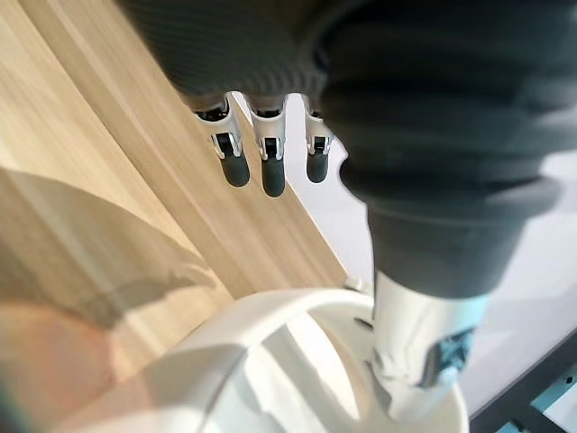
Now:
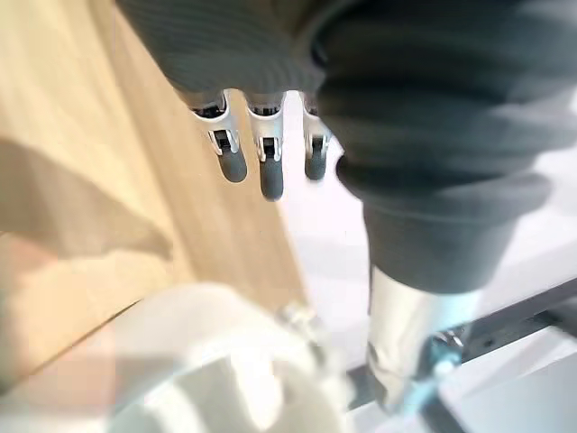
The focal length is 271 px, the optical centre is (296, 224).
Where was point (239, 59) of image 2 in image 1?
on the gripper
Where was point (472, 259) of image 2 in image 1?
on the gripper
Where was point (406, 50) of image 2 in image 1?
on the gripper
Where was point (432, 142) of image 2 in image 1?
on the gripper
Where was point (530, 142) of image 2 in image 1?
on the gripper
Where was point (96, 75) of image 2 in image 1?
[225, 323]
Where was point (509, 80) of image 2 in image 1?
on the gripper
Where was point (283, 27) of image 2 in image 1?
on the gripper
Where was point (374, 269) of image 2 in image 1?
on the gripper
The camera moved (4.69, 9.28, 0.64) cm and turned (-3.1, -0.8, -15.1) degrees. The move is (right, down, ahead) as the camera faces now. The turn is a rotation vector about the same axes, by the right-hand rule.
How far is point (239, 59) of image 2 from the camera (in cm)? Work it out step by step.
Same point in image 1: it moves with the camera, so can't triangulate
Depth ≈ 5.8 cm
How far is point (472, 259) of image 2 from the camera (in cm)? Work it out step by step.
Same point in image 1: it moves with the camera, so can't triangulate
Depth ≈ 4.9 cm
